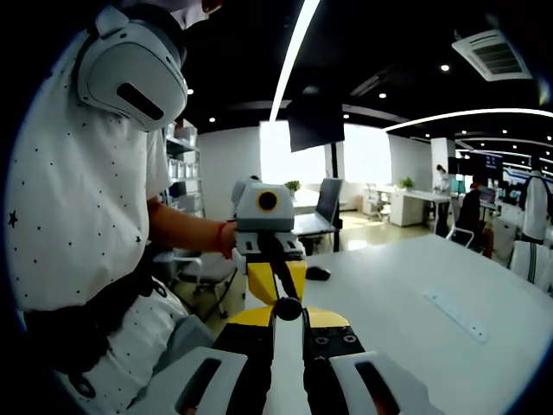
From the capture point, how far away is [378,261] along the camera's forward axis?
0.727 metres

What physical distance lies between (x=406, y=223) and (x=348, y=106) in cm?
293.9

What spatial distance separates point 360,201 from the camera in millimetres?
4877

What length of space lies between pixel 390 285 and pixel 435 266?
294mm

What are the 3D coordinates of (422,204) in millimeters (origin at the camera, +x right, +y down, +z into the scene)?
(3195, -409, 3436)

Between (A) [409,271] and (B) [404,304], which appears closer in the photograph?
(B) [404,304]

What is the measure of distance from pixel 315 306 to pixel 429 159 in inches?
272.39

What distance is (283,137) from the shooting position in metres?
4.142

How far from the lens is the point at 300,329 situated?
1.353 feet

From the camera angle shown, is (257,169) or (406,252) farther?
(257,169)

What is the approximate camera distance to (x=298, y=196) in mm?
3184

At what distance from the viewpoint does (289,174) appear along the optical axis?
4.321 m

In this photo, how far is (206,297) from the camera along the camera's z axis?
1601mm

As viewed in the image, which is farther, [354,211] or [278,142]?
[354,211]

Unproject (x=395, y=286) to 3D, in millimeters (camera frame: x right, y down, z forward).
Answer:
(385, 227, 535)

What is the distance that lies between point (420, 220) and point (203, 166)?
540.9cm

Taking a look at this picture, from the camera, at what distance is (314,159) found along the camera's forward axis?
4.323 metres

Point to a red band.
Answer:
(222,234)
